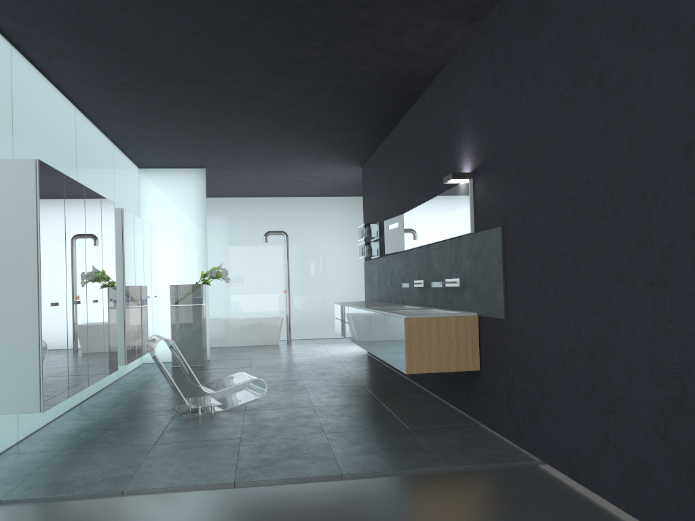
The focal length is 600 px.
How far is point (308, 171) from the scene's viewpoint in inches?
495

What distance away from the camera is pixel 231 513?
12.4ft

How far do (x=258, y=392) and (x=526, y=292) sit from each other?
145 inches

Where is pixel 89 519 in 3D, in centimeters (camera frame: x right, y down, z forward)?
(-160, 153, 374)

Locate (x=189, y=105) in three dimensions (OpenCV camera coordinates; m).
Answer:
(-2.05, -2.19, 7.82)

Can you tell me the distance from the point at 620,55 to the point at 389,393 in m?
5.15

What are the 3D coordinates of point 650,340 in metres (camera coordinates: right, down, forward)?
(1.64, 0.36, 3.26)

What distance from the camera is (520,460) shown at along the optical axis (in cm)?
463

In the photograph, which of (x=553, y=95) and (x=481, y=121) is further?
(x=481, y=121)

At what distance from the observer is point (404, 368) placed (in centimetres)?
575

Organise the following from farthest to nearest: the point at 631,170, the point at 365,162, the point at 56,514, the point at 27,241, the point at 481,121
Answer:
the point at 365,162 > the point at 481,121 > the point at 27,241 > the point at 56,514 > the point at 631,170

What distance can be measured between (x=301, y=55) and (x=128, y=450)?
419cm

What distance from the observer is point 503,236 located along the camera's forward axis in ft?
17.0

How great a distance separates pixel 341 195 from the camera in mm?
15895

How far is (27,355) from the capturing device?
5.21m

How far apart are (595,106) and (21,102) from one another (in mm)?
5286

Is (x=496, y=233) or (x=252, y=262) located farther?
(x=252, y=262)

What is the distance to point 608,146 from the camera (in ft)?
11.8

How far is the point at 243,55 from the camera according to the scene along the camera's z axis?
621 cm

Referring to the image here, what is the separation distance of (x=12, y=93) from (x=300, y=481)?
4.52 meters

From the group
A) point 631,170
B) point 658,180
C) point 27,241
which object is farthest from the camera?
point 27,241

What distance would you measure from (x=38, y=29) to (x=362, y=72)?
3260 mm
